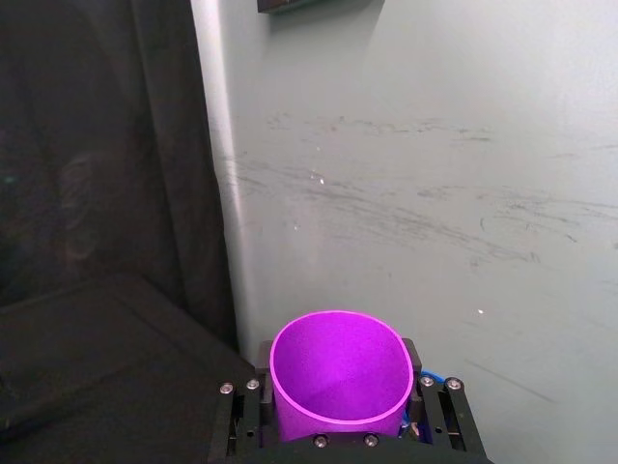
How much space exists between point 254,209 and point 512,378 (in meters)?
0.62

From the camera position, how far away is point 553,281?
448mm

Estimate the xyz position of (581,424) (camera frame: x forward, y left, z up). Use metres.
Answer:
(0.467, -0.338, -0.238)

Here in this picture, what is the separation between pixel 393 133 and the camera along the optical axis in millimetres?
560

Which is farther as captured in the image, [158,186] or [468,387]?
[158,186]

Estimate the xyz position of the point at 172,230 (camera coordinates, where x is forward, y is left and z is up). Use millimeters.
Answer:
(842, 302, 5)

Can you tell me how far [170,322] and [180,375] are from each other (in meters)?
0.14

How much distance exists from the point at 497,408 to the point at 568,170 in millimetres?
354

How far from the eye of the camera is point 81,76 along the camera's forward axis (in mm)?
667

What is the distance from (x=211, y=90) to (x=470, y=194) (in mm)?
622

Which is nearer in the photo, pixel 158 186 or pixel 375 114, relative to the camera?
pixel 375 114

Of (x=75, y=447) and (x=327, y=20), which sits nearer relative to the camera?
(x=75, y=447)

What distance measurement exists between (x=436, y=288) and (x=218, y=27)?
692mm

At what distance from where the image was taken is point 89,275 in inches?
30.58

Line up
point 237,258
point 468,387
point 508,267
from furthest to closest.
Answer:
1. point 237,258
2. point 468,387
3. point 508,267

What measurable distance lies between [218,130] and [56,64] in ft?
1.11

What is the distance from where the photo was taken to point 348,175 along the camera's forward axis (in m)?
0.65

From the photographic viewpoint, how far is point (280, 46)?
69.6 centimetres

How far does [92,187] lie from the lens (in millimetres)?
730

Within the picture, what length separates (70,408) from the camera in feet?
1.46

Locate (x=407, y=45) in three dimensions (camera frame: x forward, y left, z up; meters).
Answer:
(0.507, -0.134, 0.251)

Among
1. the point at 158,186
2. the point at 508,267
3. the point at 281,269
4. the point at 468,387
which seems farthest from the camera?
the point at 281,269

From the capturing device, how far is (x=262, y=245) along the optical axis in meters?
0.93
